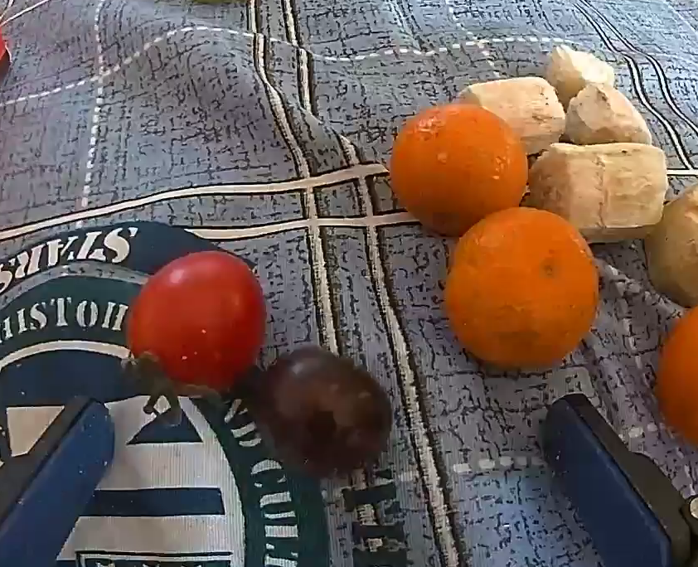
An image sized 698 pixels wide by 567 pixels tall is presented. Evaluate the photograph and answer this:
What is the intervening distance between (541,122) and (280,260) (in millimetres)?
86

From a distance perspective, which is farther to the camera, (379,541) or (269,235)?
(269,235)

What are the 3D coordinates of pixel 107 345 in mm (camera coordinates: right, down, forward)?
(-60, 16, 116)

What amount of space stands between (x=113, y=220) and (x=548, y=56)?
6.72 inches

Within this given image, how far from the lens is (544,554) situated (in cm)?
9.0

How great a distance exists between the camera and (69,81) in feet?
0.558

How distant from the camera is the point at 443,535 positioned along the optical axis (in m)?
0.095

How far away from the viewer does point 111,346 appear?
11.6 cm

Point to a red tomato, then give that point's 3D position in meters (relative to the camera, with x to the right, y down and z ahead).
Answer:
[198, 318], at (-0.030, 0.007, 0.098)

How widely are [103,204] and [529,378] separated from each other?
12.8 cm

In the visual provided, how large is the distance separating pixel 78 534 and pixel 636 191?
0.162 metres

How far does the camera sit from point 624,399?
11.4 centimetres

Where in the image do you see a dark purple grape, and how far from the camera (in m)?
(325, 409), 0.095 m

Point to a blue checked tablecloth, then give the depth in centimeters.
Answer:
(205,107), 15.5 centimeters

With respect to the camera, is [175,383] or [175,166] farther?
[175,166]

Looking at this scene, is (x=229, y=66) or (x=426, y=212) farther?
(x=229, y=66)

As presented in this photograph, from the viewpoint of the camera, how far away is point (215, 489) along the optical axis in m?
0.102

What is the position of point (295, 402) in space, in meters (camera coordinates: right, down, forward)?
(-0.010, 0.023, 0.095)

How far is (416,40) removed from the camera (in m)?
0.185

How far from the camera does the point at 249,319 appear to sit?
10.3cm
